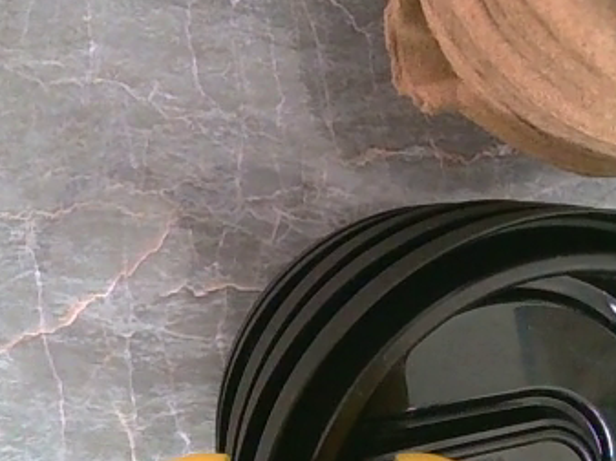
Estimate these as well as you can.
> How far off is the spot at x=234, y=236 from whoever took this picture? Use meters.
0.164 meters
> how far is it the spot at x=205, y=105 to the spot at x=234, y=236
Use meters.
0.031 meters
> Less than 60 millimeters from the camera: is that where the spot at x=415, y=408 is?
no
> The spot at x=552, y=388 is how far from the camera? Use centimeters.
11.2 centimeters
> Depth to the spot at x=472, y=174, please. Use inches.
6.7 inches
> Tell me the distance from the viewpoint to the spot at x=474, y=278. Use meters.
0.093 meters
